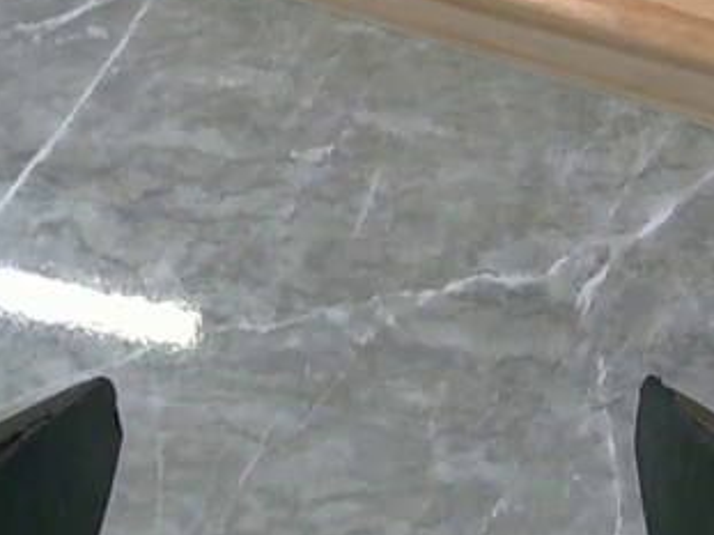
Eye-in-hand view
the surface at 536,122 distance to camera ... 15 in
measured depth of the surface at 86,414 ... 5 in
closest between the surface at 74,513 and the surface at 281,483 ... the surface at 74,513
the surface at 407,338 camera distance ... 14 in
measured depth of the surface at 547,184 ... 14 in
